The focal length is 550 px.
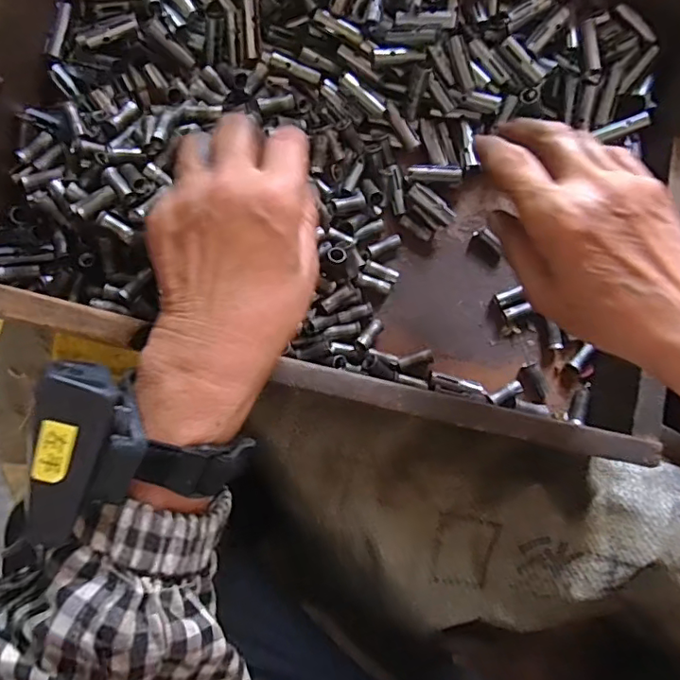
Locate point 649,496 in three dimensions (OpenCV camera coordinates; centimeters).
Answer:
(20.7, 10.3, 39.5)

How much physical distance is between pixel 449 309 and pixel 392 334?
0.152ft

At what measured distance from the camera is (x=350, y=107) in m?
0.380

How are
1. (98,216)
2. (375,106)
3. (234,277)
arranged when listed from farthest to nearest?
(375,106), (98,216), (234,277)

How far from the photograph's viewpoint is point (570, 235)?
0.264 m

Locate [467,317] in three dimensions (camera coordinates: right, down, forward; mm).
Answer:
(90, -18, 402)

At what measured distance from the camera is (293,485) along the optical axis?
38.9 centimetres

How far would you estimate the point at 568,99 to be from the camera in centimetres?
39.6

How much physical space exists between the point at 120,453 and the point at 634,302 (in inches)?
9.41

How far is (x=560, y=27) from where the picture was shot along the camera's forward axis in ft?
1.218

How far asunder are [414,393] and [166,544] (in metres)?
0.161

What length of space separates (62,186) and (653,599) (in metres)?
0.476

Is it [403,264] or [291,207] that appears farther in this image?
[403,264]

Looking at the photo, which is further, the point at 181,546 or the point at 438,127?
the point at 438,127

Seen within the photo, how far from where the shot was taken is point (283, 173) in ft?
0.825

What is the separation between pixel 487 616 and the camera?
390 millimetres

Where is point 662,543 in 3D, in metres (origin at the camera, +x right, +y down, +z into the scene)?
(0.209, 0.130, 0.385)

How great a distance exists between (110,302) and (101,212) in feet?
0.184

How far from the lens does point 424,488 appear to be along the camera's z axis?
15.36 inches

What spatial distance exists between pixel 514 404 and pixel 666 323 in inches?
5.66

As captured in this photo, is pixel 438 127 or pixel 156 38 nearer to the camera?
pixel 156 38

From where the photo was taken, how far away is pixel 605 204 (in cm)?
26.1

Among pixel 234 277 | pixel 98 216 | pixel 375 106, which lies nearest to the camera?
pixel 234 277
